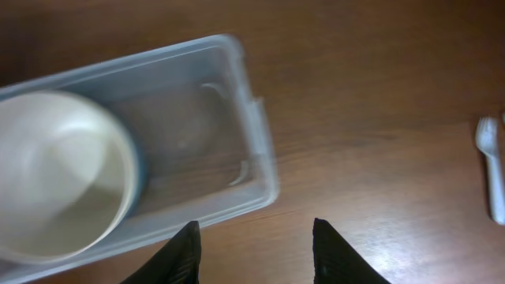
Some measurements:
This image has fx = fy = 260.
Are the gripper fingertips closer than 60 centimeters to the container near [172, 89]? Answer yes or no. Yes
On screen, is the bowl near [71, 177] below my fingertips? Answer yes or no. No
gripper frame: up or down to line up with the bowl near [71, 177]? Down
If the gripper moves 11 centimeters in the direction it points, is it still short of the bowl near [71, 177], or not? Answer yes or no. Yes
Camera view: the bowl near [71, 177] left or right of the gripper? Left
